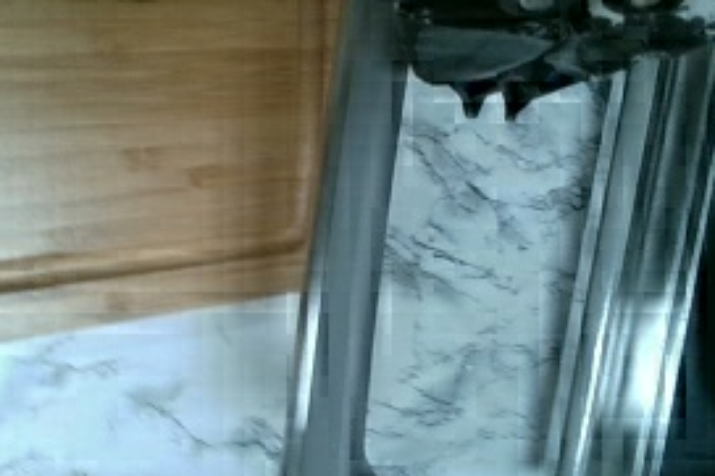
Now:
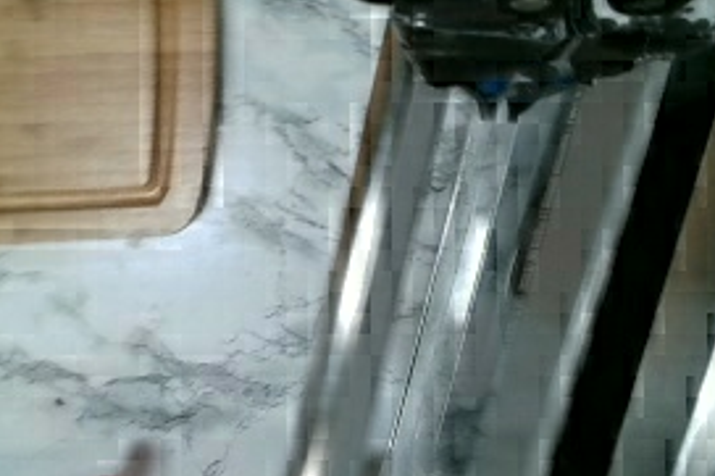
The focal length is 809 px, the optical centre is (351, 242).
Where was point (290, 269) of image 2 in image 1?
[427, 318]
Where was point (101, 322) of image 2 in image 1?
[198, 418]
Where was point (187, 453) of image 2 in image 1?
out of view
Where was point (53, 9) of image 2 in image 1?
out of view
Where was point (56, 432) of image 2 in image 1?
out of view
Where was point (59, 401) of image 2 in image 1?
out of view
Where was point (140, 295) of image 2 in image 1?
[251, 375]
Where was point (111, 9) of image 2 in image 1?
out of view
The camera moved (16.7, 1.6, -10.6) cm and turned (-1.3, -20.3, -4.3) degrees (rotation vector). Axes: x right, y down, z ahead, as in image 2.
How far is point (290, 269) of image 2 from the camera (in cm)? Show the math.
In image 1: (427, 318)
Lens distortion: small
Without the rotation = (427, 318) rotated by (1.3, 20.3, 4.3) degrees = (733, 324)
Shift in x = 733 − 290 = 443 px
Pixels from centre = 733 − 351 = 382 px
Depth = (focal length × move right − pixels from centre × move ahead) / shift = (809 × 16.7 − 382 × (-10.6)) / 443 = (13510.3 − (-4049.2)) / 443 = 17559.5 / 443 = 39.6 cm
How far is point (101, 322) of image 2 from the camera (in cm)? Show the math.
In image 1: (198, 418)
Lens distortion: small
Without the rotation = (198, 418) rotated by (1.3, 20.3, 4.3) degrees = (475, 397)
Shift in x = 475 − 101 = 374 px
Pixels from centre = 475 − 351 = 124 px
Depth = (focal length × move right − pixels from centre × move ahead) / shift = (809 × 16.7 − 124 × (-10.6)) / 374 = (13510.3 − (-1314.4)) / 374 = 14824.7 / 374 = 39.6 cm
